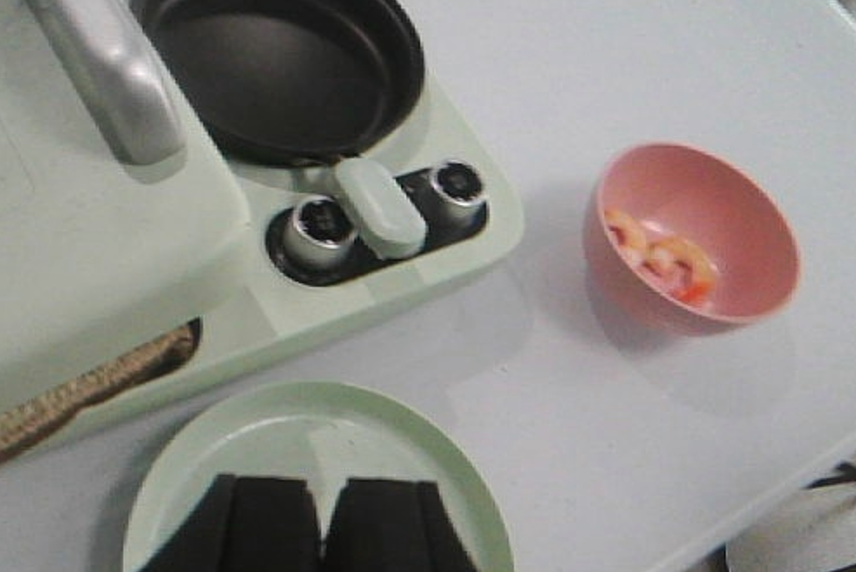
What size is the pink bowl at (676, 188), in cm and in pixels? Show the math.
Physical size ≈ 13.4 cm
Edge pixels: (590, 209), (797, 278)
Apparent size = √((797 - 590)² + (278 - 209)²) = 218 px
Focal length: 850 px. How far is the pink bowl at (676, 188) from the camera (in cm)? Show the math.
Distance = focal length · physical size / apparent size = 850 · 13.4 / 218 = 52.2 cm
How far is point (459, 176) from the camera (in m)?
0.455
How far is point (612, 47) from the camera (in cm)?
68.1
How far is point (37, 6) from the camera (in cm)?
37.6
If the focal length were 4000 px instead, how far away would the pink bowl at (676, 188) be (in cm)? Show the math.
Distance = focal length · physical size / apparent size = 4000 · 13.4 / 218 = 245.9 cm
